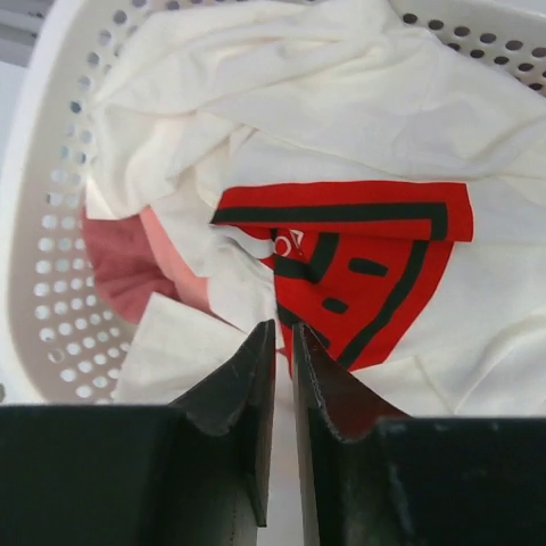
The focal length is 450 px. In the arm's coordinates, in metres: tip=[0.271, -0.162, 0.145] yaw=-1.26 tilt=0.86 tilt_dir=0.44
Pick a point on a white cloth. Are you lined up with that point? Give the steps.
White cloth: at (253, 93)
Going straight down, the gripper lands at: (297, 319)
Offset right in the image ≈ -0.021 m
Offset up in the image ≈ 0.097 m
Image right, in the arm's axes = (cos(yaw), sin(yaw)) = (cos(-1.26), sin(-1.26)) = (0.306, -0.952)
Image up, in the arm's axes = (-sin(yaw), cos(yaw)) = (0.952, 0.306)
Move = offset right × image right + offset up × image up = -0.021 × (0.306, -0.952) + 0.097 × (0.952, 0.306) = (0.086, 0.050) m
New position = tip + move = (0.271, -0.162) + (0.086, 0.050) = (0.357, -0.112) m
Distance to move = √(0.086² + 0.050²) = 0.099 m
Lined up (within 0.02 m)? 0.099 ≥ 0.02, so no
